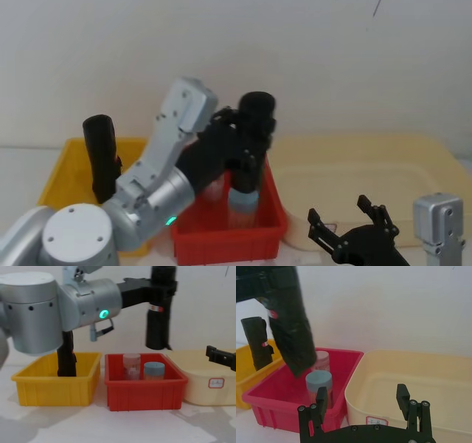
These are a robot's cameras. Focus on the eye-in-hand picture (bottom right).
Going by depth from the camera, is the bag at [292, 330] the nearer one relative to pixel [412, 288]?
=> Yes
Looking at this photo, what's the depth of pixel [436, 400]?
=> 0.371 metres
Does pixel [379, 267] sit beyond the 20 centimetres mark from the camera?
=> Yes
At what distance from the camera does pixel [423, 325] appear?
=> 0.445 metres
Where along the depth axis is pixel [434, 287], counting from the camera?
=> 0.402 metres
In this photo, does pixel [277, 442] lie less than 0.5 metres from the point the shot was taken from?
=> Yes
